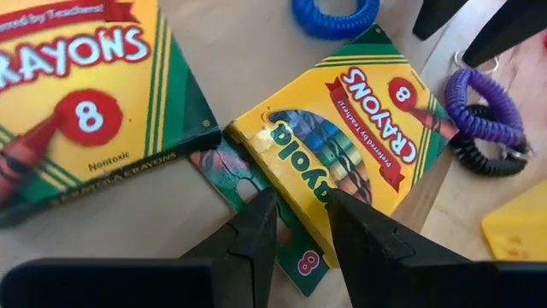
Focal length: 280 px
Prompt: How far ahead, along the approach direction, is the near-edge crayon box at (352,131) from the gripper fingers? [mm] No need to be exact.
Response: 10

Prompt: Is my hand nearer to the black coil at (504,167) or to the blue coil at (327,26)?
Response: blue coil

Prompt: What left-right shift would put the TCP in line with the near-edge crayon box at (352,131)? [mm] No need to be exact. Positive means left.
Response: -20

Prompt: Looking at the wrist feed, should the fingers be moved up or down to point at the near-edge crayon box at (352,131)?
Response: up

